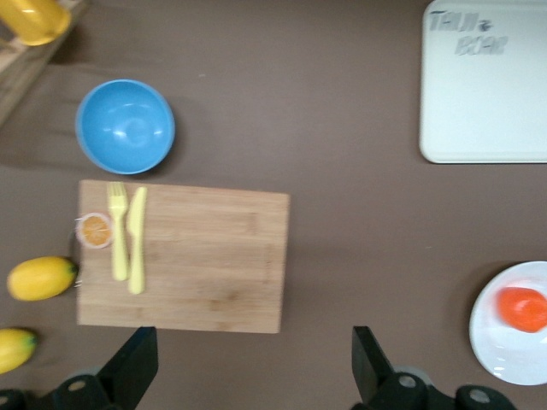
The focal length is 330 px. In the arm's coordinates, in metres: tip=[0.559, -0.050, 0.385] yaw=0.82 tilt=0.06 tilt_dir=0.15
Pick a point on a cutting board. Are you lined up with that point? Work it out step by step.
Cutting board: at (215, 243)
Where the gripper would land: (258, 218)
Error right in the image ≈ -0.069 m
Error up in the image ≈ -0.039 m
Image right, in the arm's axes = (cos(yaw), sin(yaw)) = (cos(0.82), sin(0.82)) = (0.682, 0.731)
Image up, in the arm's axes = (-sin(yaw), cos(yaw)) = (-0.731, 0.682)
Move = error right × image right + error up × image up = -0.069 × (0.682, 0.731) + (-0.039) × (-0.731, 0.682) = (-0.019, -0.077) m
Goal = tip + move = (0.559, -0.050) + (-0.019, -0.077) = (0.540, -0.127) m
Distance to move = √((-0.019)² + (-0.077)²) = 0.079 m
Lined up (within 0.02 m)? 0.079 ≥ 0.02, so no
